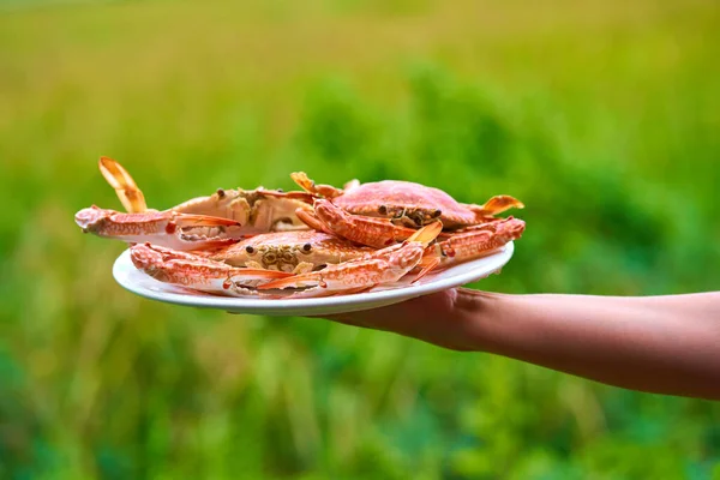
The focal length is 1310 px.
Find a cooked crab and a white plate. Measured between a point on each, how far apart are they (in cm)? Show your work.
Cooked crab: at (193, 215), depth ≈ 90.8 cm
White plate: at (318, 304), depth ≈ 78.5 cm
Gap across the image ≈ 10.6 cm
Depth gap = 90.8 - 78.5 = 12.3 cm
Total distance = sqrt(gap across the image^2 + depth gap^2) = sqrt(10.6^2 + 12.3^2) = 16.2 cm
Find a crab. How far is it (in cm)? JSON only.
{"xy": [293, 249], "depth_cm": 85.5}
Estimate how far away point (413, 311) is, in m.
0.92
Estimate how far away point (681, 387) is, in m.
0.89
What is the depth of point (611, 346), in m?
0.90
